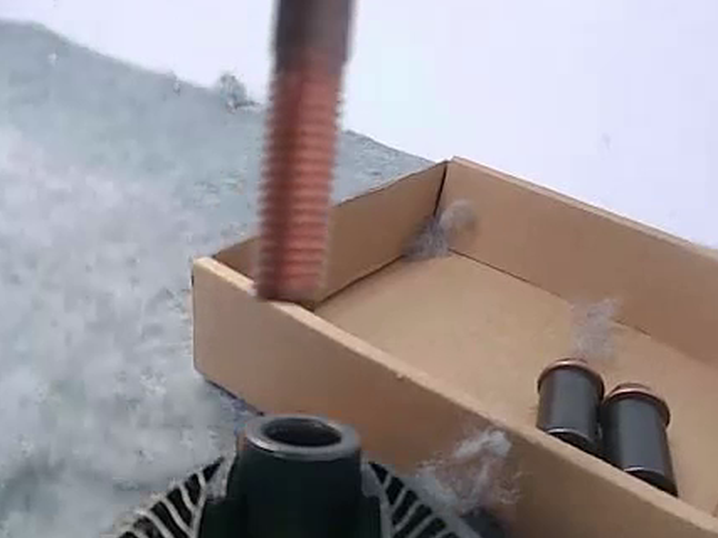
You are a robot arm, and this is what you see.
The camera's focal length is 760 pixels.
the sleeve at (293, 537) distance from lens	4.5 inches
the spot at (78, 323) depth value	10.3 inches
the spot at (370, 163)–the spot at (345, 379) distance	10.3 inches
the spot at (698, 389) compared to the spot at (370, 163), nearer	the spot at (698, 389)
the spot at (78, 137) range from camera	16.8 inches
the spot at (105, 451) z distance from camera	8.2 inches
